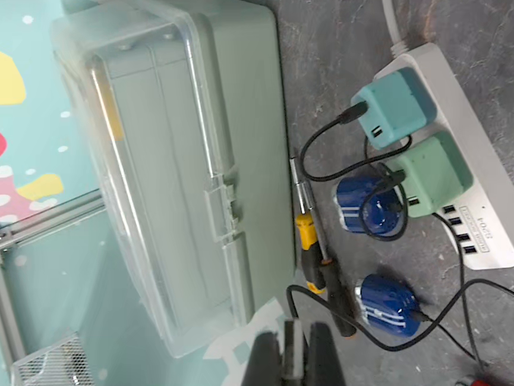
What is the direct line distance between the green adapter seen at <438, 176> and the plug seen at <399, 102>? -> 5.3 cm
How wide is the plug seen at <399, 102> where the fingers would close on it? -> 5.1 cm
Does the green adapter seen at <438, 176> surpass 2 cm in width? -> yes
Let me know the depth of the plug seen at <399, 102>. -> 27.1 cm
